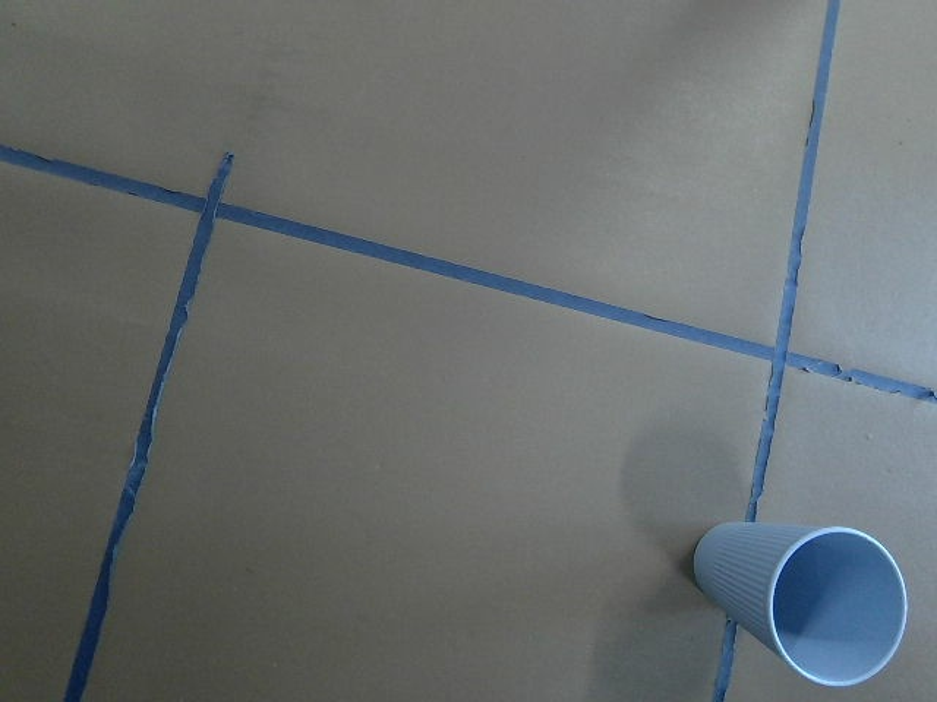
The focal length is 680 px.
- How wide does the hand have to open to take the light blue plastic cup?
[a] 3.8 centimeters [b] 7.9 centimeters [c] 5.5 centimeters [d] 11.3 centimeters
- b
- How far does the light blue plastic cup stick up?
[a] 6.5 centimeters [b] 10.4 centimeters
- b
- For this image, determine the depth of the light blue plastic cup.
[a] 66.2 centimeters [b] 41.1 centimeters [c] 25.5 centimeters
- b
